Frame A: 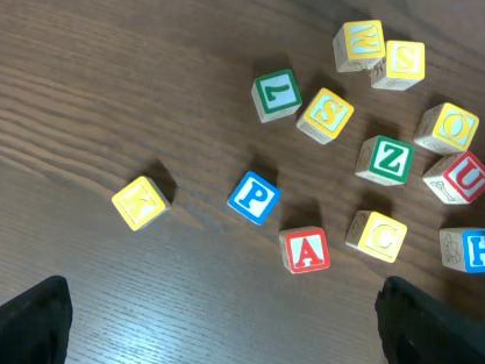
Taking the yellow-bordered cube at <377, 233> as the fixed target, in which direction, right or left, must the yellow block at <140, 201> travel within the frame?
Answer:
right
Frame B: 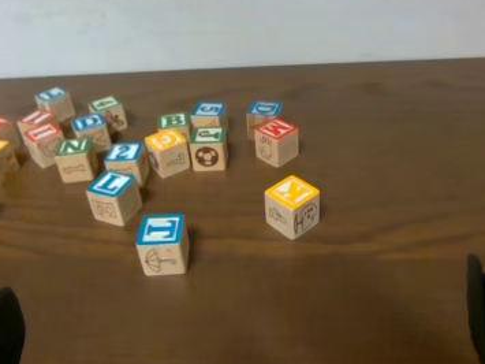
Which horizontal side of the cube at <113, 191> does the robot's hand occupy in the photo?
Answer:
right
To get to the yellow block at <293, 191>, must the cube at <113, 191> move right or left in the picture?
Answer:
right
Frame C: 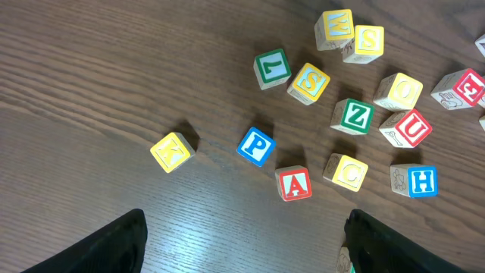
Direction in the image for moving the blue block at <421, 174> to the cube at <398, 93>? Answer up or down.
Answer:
up
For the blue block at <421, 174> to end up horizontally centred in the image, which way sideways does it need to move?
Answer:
left
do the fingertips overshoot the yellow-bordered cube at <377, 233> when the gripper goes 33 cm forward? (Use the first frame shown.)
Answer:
yes
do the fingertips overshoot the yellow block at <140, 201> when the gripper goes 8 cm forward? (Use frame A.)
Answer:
no
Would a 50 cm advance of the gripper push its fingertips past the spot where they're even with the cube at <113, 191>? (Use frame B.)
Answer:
yes
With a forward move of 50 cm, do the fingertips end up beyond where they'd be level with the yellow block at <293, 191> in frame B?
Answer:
yes
